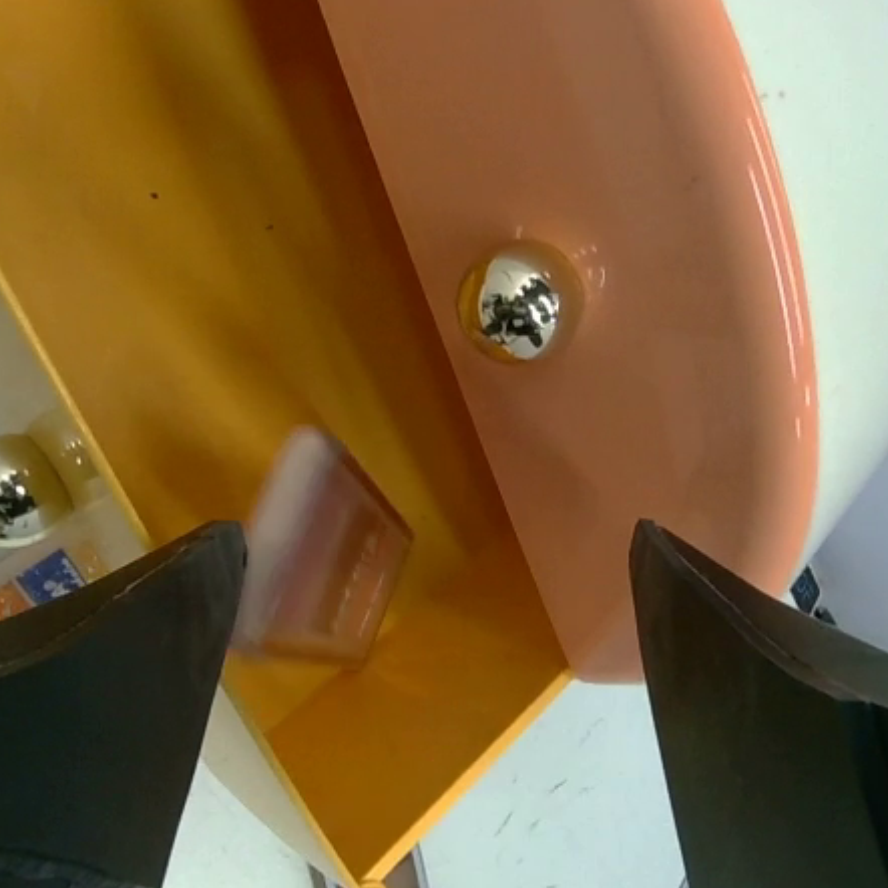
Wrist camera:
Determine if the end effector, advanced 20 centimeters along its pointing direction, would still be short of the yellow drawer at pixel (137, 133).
Nope.
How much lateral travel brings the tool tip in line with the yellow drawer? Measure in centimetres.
8.0 left
